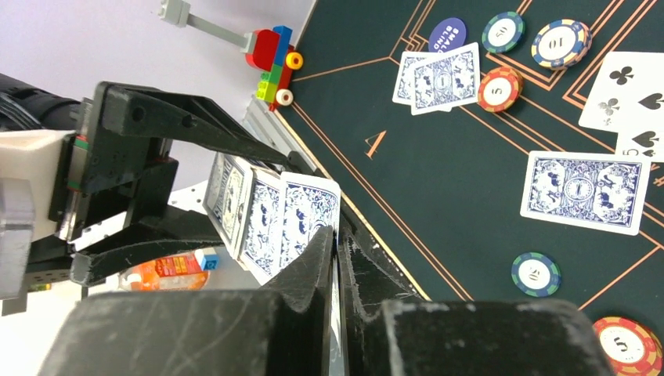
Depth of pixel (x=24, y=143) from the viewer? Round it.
6 in
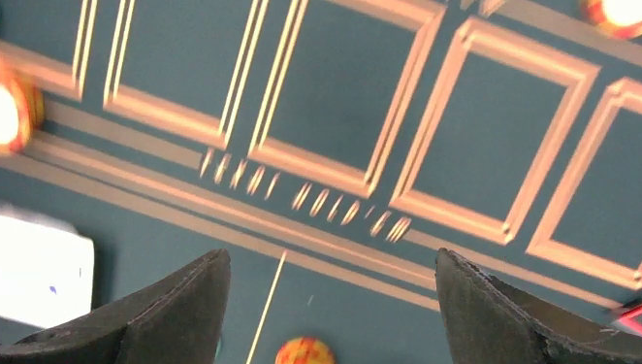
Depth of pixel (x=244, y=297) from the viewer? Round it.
11 in
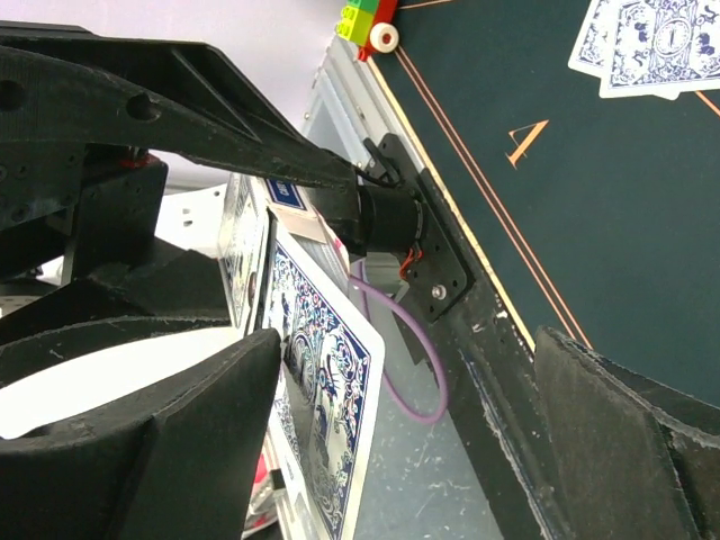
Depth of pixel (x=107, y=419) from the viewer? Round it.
3 in
